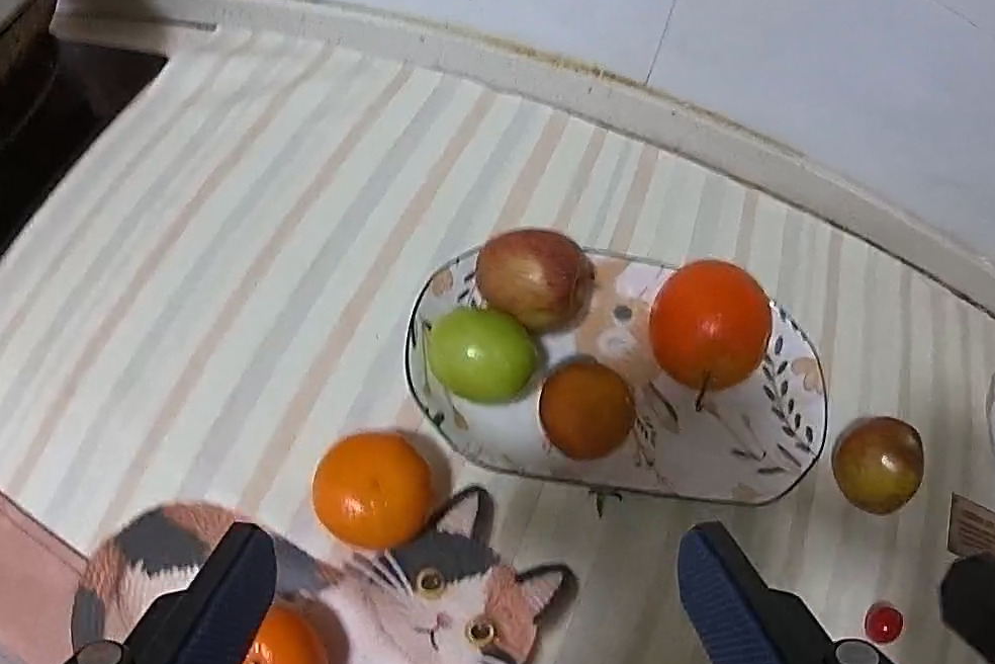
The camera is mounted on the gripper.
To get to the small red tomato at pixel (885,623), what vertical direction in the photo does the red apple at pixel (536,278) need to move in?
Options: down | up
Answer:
down
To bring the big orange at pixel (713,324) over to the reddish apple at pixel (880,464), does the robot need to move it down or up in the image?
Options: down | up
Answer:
down
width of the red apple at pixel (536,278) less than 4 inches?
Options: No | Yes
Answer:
Yes
